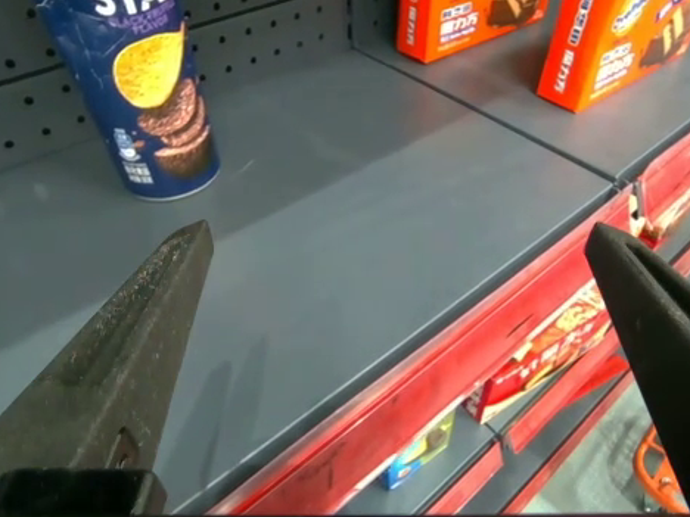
The straight-line distance between the bare shelf board near (x=376, y=170) and the standing can near (x=142, y=90) is 15.3 centimeters.
Looking at the standing can near (x=142, y=90) and the bare shelf board near (x=376, y=170), the one further back is the bare shelf board.
In this photo, of the surface at (x=84, y=404) and the surface at (x=152, y=47), the more distant one is the surface at (x=152, y=47).
The camera is separated from the surface at (x=397, y=494) by 55.5 centimeters.
Comparing how far the surface at (x=488, y=500) and the surface at (x=537, y=164) are from the camera, the nearer is the surface at (x=537, y=164).
Depth-wise, of the surface at (x=370, y=44) and the surface at (x=400, y=324), the nearer is the surface at (x=400, y=324).
